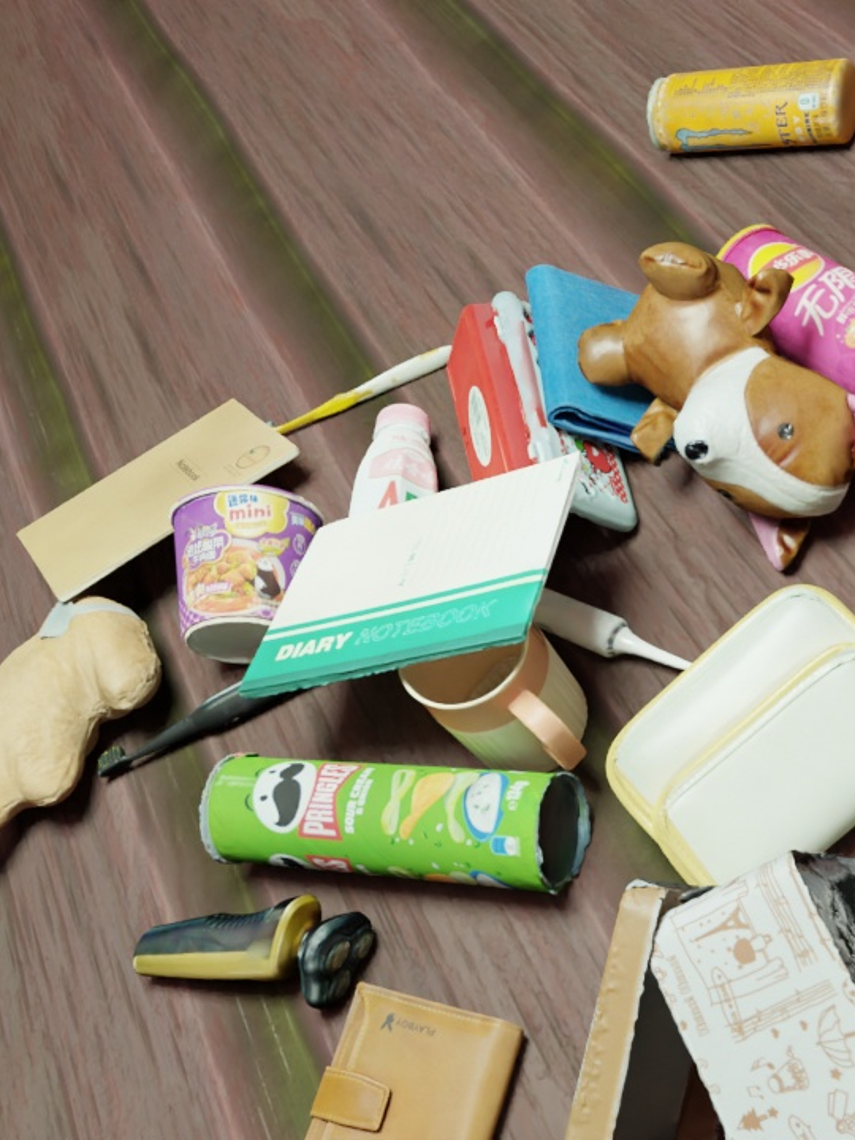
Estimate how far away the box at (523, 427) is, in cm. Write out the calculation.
Edge pixels: (478, 303), (620, 532)
Actual span parallel to the image plane ≈ 18.6 cm
Apparent span = √((620 − 478)² + (532 − 303)²) = 269 px
Focal length ≈ 1450 px
Distance = focal length × actual span ÷ apparent span = 1450 × 18.6 ÷ 269 = 100.3 cm
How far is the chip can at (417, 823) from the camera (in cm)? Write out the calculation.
Edge pixels: (199, 809), (590, 836)
Actual span parallel to the image plane ≈ 23.7 cm
Apparent span = √((590 − 199)² + (836 − 809)²) = 392 px
Distance = focal length × actual span ÷ apparent span = 1450 × 23.7 ÷ 392 = 87.7 cm
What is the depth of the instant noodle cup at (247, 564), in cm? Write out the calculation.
Edge pixels: (243, 486), (243, 665)
Actual span parallel to the image plane ≈ 12.6 cm
Apparent span = 665 − 486 = 179 px
Distance = focal length × actual span ÷ apparent span = 1450 × 12.6 ÷ 179 = 102.1 cm
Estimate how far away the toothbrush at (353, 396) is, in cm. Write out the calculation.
Edge pixels: (275, 430), (452, 349)
Actual span parallel to the image plane ≈ 15.2 cm
Apparent span = √((452 − 275)² + (430 − 349)²) = 195 px
Distance = focal length × actual span ÷ apparent span = 1450 × 15.2 ÷ 195 = 113.0 cm
